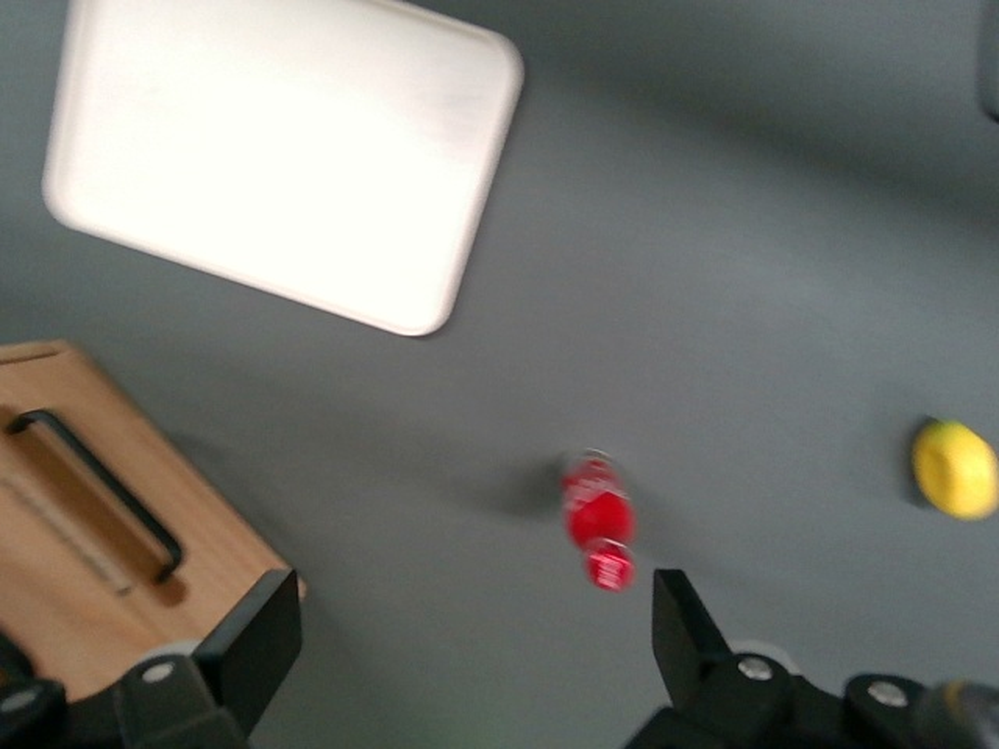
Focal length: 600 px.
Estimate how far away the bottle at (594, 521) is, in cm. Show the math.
Physical size ≈ 5.1 cm
Edge pixels: (566, 527), (632, 514)
Size in the image = √((632 − 566)² + (527 − 514)²) = 67 px
Depth = focal length × physical size / size in the image = 600 × 5.1 / 67 = 45.7 cm
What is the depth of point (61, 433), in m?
0.461
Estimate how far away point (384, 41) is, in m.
0.515
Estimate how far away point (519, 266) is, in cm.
54.7
